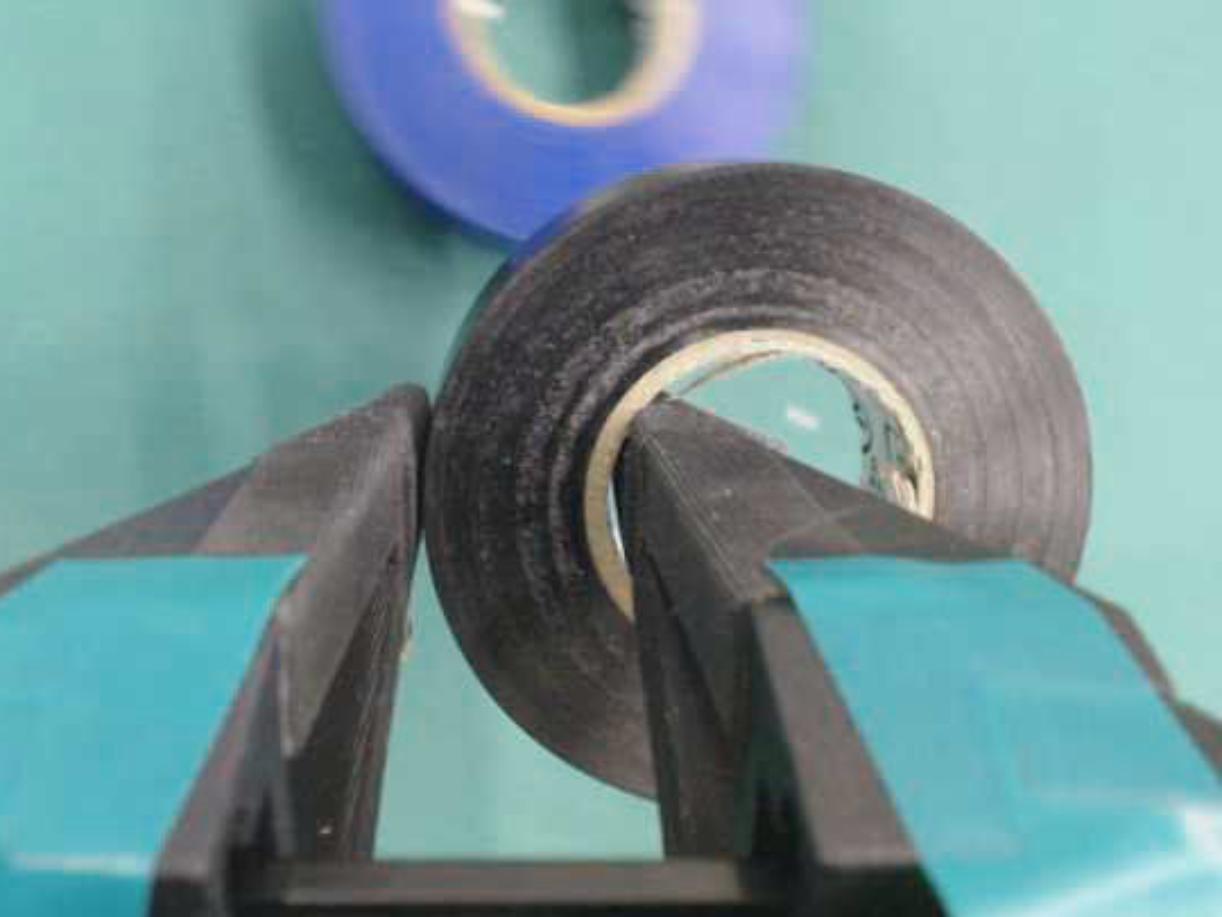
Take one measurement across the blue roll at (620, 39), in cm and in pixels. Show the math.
Real size ≈ 7.4 cm
Endpoints: (326, 39), (802, 39)
Size in the image = 802 - 326 = 476 px
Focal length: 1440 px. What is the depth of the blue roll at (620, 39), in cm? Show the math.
Distance from the camera = focal length · real size / size in the image = 1440 · 7.4 / 476 = 22.4 cm
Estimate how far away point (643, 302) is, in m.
0.14
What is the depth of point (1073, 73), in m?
0.25
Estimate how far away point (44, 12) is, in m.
0.23
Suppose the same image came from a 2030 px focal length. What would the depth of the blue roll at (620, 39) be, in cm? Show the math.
Distance from the camera = focal length · real size / size in the image = 2030 · 7.4 / 476 = 31.6 cm
